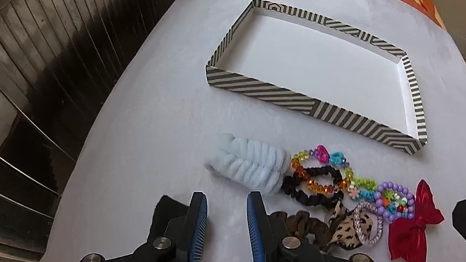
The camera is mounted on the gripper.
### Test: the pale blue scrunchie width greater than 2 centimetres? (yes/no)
Yes.

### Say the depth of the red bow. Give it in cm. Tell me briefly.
18.8 centimetres, roughly.

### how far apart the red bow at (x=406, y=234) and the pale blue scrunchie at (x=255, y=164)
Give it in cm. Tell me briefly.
It's about 19.7 centimetres.

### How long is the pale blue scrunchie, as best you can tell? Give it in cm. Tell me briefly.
Around 7.0 centimetres long.

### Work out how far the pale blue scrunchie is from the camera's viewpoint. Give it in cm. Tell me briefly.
22.4 centimetres from the camera.

